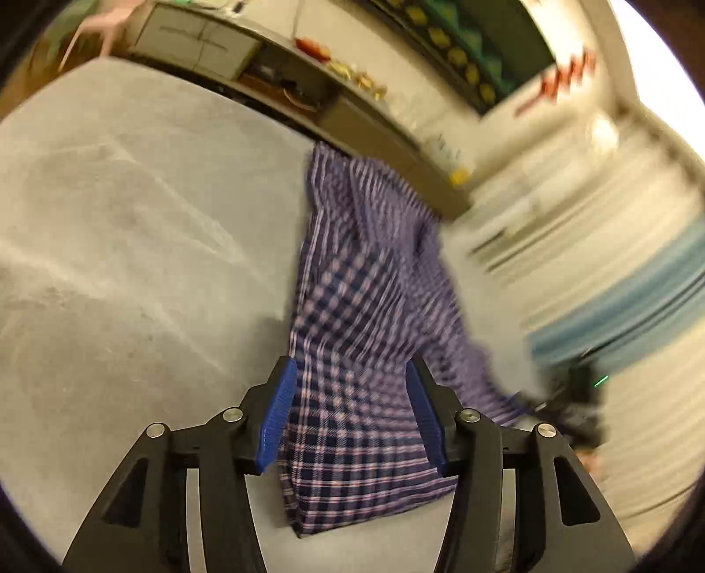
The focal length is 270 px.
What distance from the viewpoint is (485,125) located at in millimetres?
1497

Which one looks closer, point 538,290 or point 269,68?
point 269,68

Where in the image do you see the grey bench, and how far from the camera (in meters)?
(132, 265), 0.161 meters

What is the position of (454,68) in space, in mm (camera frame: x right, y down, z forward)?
(597, -1303, 1103)

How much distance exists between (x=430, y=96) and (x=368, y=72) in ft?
1.38

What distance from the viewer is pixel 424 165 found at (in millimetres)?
1449

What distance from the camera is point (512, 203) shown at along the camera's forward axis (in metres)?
1.64

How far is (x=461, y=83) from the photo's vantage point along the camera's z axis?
1188mm

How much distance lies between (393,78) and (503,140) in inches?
37.76

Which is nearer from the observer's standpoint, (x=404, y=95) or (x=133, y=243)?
(x=133, y=243)

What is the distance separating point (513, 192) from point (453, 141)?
1.845 ft

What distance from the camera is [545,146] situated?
1416mm

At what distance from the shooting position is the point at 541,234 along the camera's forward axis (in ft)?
5.54

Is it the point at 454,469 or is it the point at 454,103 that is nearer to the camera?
the point at 454,469

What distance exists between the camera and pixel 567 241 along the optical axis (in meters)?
1.53

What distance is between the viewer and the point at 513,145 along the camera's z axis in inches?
63.56

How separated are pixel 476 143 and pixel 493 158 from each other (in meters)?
0.23

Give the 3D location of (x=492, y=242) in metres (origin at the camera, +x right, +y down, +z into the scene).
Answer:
(1.124, -0.406, 1.959)
